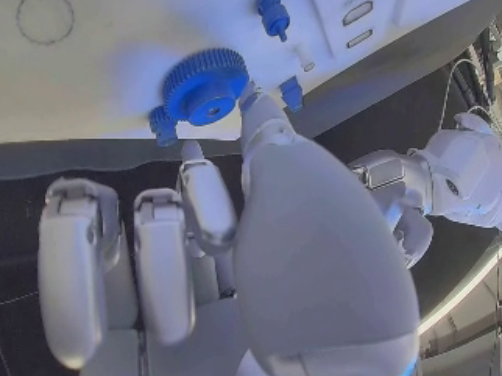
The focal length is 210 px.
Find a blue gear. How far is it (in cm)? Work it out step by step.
Pixel: (206, 86)
Opposite edges: (164, 100), (246, 75)
Size in pixels = √((246 - 164)² + (100 - 75)²) = 86 px
True size ≈ 5.6 cm
Depth = focal length · true size / size in pixels = 210 · 5.6 / 86 = 13.7 cm
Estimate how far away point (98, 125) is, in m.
0.13
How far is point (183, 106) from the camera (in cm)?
13.5
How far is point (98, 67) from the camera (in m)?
0.09
